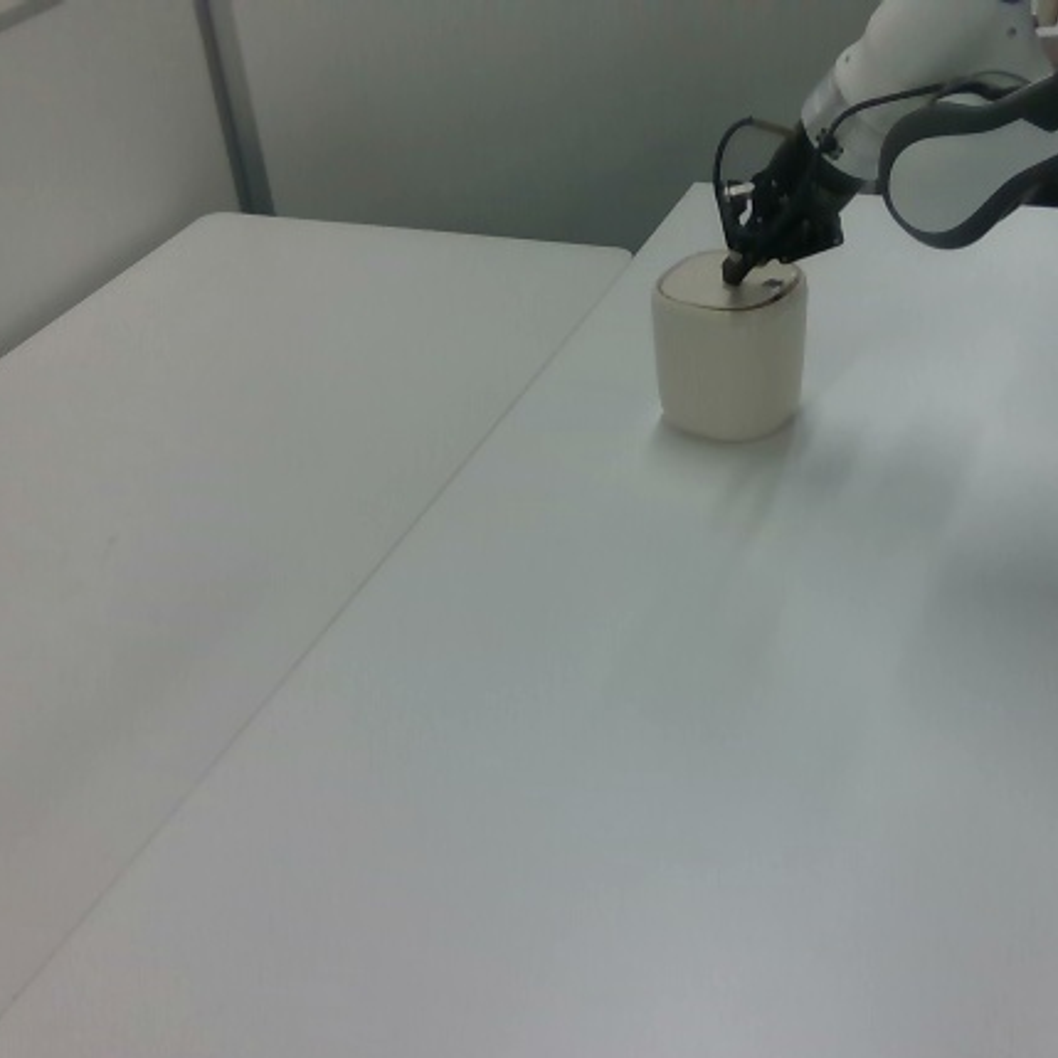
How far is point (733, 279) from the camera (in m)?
1.343
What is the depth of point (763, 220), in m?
1.273
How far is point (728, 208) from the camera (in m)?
1.252
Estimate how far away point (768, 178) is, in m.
1.237
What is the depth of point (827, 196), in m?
1.213
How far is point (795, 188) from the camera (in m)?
1.217
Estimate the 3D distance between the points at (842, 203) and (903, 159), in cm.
17.9
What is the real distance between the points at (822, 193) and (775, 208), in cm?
5.6
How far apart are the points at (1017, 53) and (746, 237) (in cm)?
29.6
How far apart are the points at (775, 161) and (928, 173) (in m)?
0.219
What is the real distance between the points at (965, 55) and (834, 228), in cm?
23.6
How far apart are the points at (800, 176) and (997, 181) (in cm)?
22.2
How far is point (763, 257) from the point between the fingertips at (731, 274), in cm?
4.5
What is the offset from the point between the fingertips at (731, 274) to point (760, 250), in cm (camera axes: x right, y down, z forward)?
2.3, -1.3, -3.9
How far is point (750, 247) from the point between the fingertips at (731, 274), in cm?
5.3
